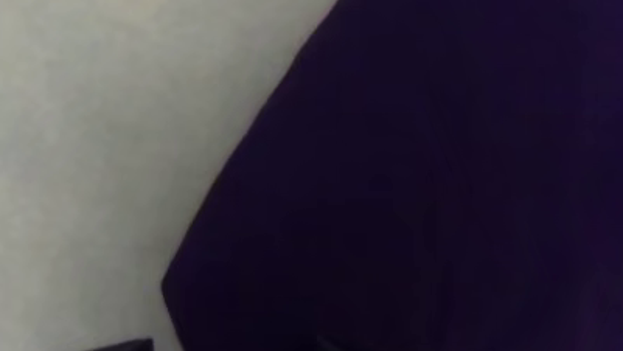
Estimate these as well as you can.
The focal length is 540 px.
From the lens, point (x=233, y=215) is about 159 mm away.
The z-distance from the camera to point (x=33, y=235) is 143 mm.
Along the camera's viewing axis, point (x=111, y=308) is 146 mm out.
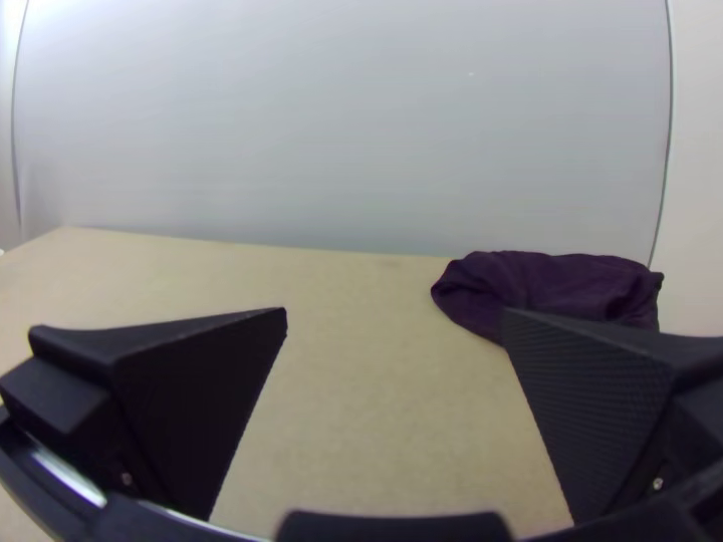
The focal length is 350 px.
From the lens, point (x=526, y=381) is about 87 mm away.
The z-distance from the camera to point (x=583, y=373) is 61 mm.
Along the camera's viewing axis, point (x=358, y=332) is 361 mm out.
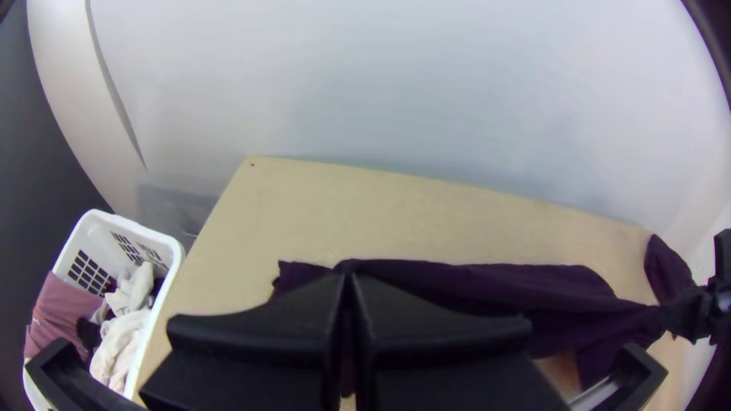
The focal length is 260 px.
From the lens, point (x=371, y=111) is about 400 mm away.
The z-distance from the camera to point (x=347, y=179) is 454 mm.
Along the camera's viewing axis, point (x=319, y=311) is 61 mm out.
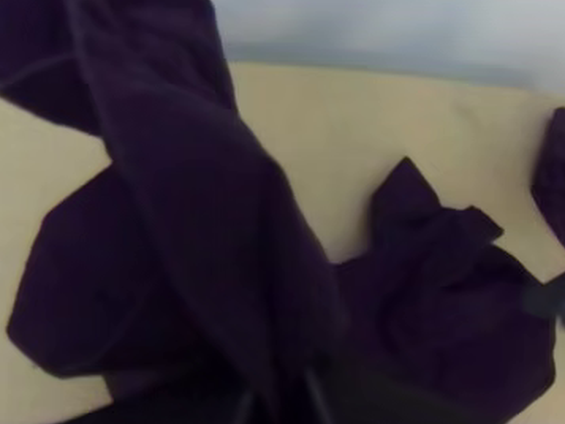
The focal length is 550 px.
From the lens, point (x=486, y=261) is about 392 mm away.
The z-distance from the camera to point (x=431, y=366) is 372 mm.
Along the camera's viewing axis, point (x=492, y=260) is 394 mm out.
